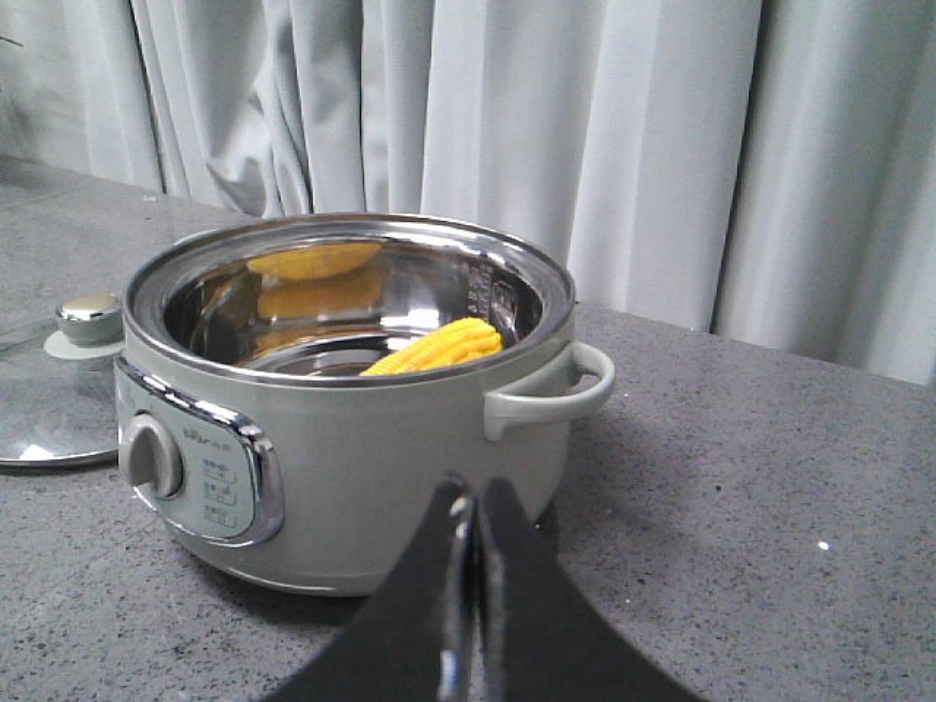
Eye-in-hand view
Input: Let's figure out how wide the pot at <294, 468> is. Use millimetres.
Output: ~224 millimetres
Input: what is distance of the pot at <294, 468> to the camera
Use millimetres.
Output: ~302 millimetres
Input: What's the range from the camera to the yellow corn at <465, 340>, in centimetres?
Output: ~43 centimetres
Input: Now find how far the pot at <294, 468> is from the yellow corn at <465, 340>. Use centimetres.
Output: ~15 centimetres
